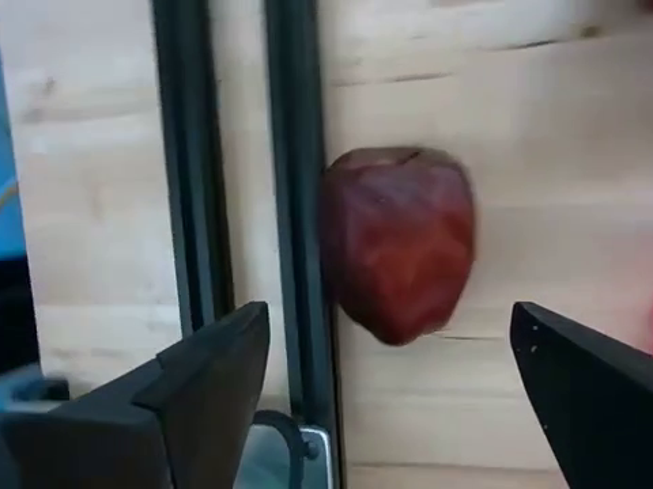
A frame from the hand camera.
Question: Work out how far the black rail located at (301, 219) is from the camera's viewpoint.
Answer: About 20.7 centimetres

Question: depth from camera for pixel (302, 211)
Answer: About 20.7 centimetres

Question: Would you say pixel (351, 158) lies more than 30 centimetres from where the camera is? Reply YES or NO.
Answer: NO

